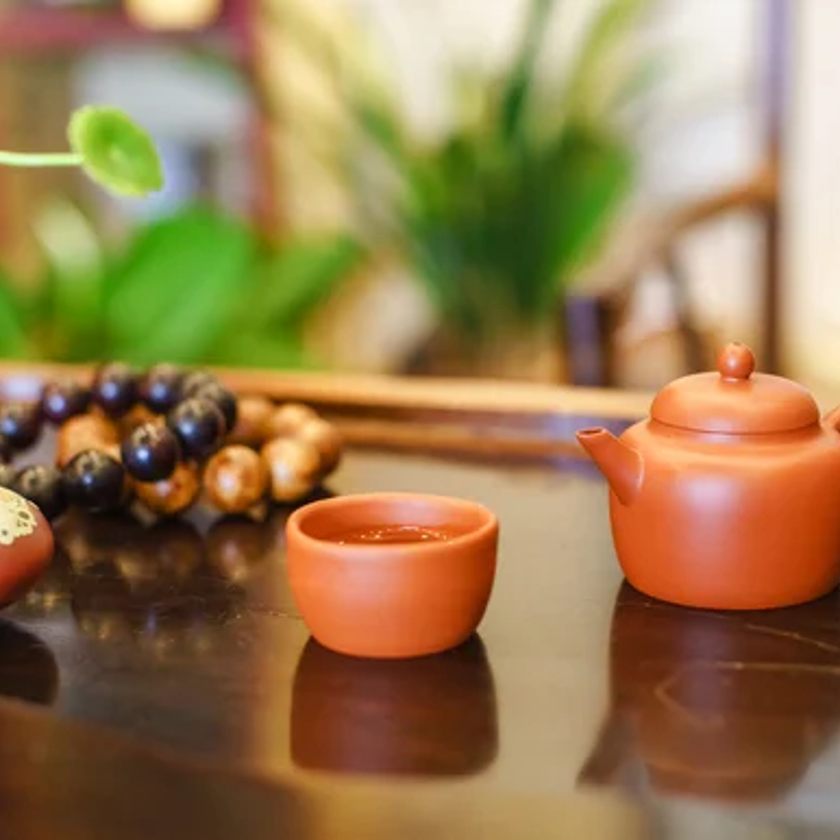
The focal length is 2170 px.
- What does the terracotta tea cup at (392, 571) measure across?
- roughly 6.2 cm
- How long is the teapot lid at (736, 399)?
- Probably 5.2 cm.
